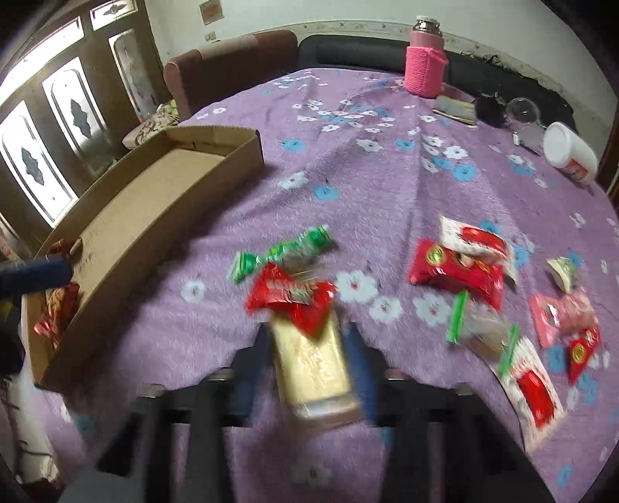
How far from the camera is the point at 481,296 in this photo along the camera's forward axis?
0.121m

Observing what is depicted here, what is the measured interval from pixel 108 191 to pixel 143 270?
20.6 cm

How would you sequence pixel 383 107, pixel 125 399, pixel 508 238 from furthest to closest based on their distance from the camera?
1. pixel 383 107
2. pixel 508 238
3. pixel 125 399

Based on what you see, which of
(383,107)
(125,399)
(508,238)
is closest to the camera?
(125,399)

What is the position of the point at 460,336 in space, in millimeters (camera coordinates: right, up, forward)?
(86, -38, 107)

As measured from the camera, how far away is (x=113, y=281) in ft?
0.422

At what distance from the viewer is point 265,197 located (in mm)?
189

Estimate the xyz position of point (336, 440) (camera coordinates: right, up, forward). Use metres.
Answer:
(0.016, -0.088, 0.096)

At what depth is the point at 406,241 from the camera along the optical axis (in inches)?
6.16

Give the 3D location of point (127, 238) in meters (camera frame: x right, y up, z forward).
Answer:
(-0.179, 0.029, 0.189)

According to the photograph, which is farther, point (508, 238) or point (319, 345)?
point (508, 238)

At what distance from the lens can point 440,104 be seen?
302mm

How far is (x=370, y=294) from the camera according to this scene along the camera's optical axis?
5.48 inches

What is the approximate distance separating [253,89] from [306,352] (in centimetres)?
54.0

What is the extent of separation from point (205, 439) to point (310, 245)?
12.3cm

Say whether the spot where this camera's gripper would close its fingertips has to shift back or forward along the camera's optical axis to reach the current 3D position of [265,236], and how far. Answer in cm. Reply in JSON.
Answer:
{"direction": "forward", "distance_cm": 4.0}

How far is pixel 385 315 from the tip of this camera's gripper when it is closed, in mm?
46

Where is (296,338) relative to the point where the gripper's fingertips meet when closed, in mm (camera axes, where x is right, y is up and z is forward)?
(-6, 1, -15)

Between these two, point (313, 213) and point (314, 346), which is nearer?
point (314, 346)

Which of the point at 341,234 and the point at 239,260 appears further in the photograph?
the point at 341,234

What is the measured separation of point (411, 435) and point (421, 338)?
8.2 centimetres

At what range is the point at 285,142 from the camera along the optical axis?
0.245 metres

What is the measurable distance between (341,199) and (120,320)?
204 mm

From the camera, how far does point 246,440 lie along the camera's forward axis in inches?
3.88

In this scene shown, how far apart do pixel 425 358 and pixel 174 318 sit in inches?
6.28

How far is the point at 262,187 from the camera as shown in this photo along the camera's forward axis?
203 mm

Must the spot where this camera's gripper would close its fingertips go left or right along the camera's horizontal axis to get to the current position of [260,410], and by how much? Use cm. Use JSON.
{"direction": "left", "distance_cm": 2.5}
